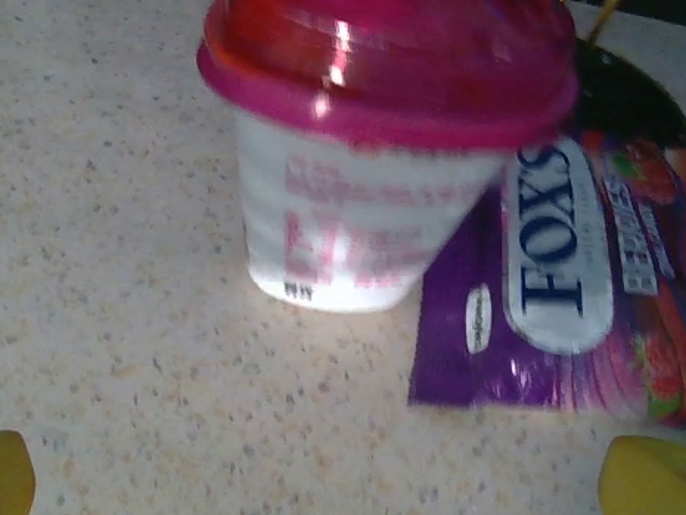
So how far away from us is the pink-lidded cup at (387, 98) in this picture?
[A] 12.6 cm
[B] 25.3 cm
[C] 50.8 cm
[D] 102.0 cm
A

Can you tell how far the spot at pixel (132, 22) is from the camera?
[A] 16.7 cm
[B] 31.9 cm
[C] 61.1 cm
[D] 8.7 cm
B

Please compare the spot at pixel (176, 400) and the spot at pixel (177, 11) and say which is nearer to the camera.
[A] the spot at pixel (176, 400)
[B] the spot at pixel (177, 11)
A

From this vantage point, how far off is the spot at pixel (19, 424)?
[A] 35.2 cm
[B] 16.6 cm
B

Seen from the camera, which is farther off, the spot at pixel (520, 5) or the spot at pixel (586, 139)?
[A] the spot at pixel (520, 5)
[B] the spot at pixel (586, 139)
B

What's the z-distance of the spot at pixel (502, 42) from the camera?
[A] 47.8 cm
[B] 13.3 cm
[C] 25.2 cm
B

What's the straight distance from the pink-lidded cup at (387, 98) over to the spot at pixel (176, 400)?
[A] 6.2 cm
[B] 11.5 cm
B

